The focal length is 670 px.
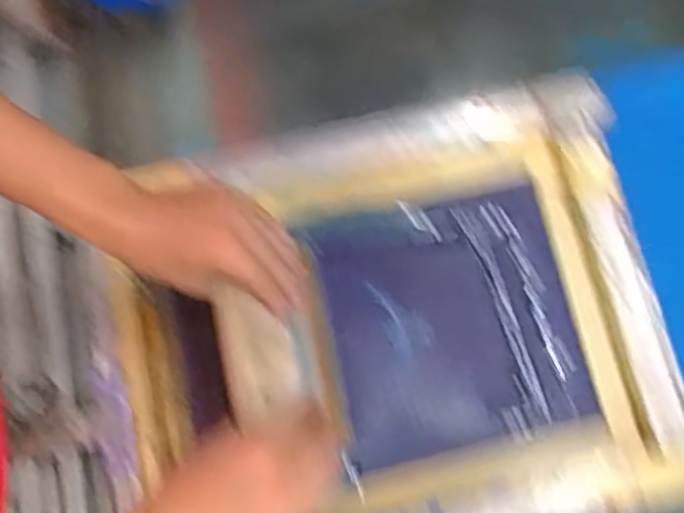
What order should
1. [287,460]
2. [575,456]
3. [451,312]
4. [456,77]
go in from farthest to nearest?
[456,77], [451,312], [575,456], [287,460]

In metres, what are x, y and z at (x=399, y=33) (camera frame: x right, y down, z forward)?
(0.062, -0.235, 0.729)

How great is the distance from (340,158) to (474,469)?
30.1cm

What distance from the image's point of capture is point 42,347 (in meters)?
0.618

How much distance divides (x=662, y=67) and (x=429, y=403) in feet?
1.371

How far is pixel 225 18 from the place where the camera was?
0.735 m

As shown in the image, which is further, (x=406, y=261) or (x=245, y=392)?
(x=406, y=261)

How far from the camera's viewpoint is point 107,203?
0.474 meters

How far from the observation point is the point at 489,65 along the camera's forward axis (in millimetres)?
726

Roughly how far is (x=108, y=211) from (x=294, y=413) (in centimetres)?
18.9

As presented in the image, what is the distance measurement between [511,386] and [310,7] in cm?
44.4

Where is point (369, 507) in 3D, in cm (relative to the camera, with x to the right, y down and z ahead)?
(2.3, 20.6, 54.1)

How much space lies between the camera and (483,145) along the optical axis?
0.615 metres

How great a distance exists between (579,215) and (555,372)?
0.468ft

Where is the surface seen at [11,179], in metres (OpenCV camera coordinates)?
(-0.209, -0.048, 0.458)

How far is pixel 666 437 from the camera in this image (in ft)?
1.723

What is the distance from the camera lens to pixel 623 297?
56.8cm

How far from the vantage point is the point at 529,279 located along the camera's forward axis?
59.7 centimetres

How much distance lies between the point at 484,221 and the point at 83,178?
1.095ft

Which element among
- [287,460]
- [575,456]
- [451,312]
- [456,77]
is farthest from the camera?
[456,77]

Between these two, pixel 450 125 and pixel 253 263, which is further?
pixel 450 125

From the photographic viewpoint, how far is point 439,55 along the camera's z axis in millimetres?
720

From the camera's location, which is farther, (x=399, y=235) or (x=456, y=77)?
(x=456, y=77)
